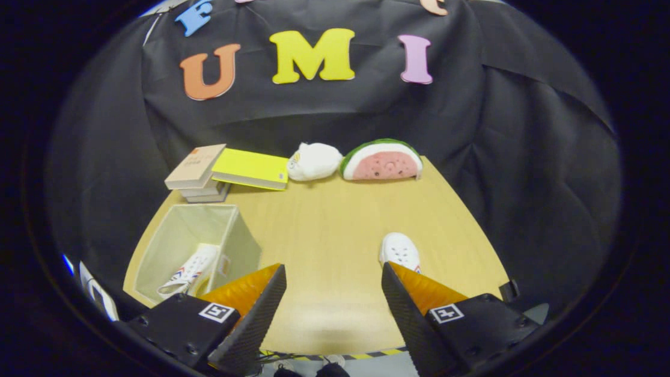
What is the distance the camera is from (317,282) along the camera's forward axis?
36.2cm

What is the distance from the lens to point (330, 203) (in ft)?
1.947

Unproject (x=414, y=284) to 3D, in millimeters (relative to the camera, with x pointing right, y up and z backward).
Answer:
(51, -71, -104)

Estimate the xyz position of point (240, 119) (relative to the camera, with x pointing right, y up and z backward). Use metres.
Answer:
(-0.439, 0.367, -0.769)

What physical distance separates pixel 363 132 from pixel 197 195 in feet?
2.499

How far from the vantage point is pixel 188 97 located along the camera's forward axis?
0.636 meters

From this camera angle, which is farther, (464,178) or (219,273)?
(464,178)

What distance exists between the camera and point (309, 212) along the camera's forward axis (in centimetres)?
56.3

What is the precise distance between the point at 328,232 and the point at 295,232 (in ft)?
0.287

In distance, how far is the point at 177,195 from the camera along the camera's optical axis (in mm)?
604

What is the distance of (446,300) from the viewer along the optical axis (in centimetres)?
7.6

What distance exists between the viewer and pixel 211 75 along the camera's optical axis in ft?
1.972

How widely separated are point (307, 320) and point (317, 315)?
0.023 meters

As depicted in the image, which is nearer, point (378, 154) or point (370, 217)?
point (370, 217)

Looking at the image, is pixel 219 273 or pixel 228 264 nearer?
pixel 219 273

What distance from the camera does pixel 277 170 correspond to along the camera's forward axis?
65.9cm

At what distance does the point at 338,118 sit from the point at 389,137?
0.914 ft

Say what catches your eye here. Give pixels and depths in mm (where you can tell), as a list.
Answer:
- watermelon plush (382, 162): 626 mm
- pale storage box (175, 249)
- white plush (313, 162): 631 mm
- yellow book (250, 169): 606 mm
